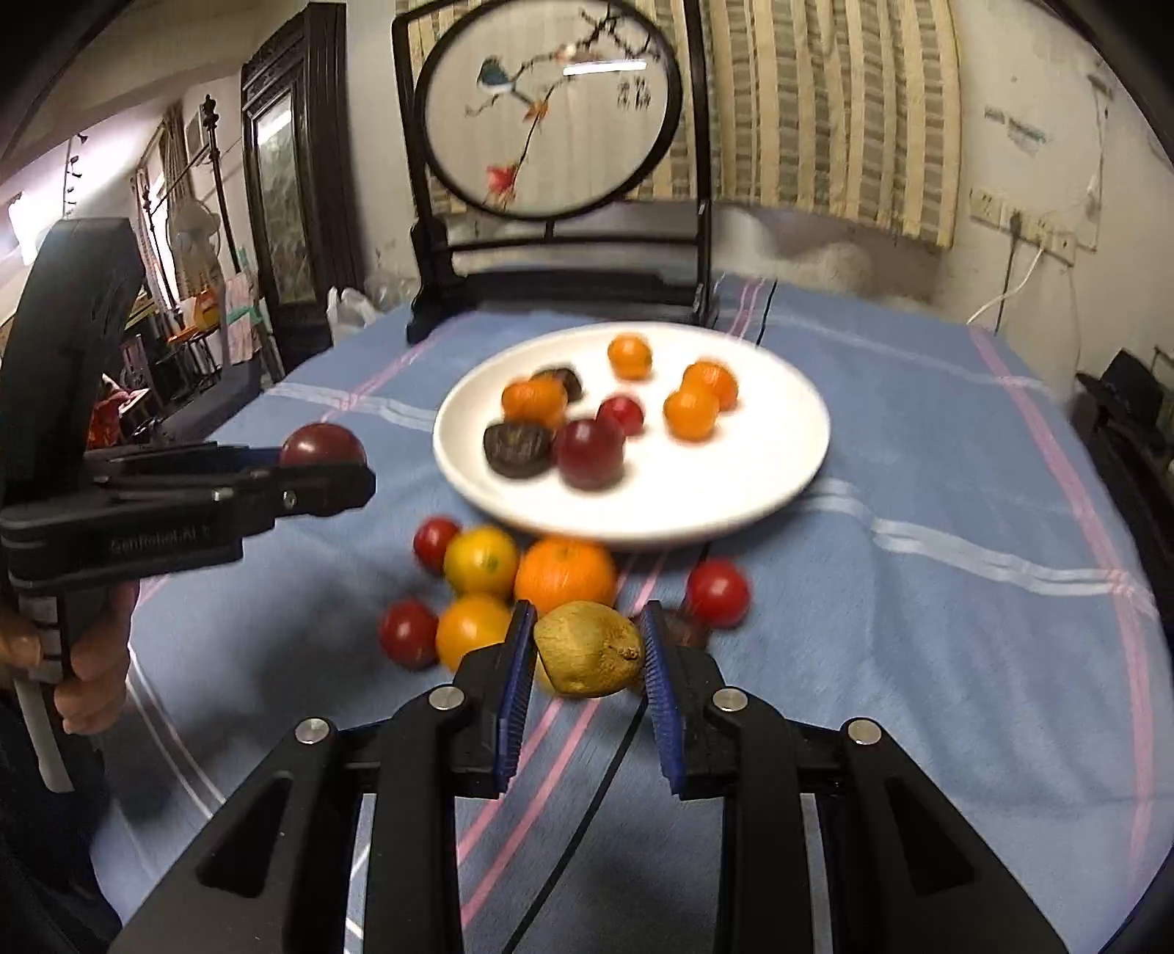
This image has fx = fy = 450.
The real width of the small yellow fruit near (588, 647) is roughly 0.025 m.
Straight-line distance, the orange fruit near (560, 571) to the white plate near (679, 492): 0.100 m.
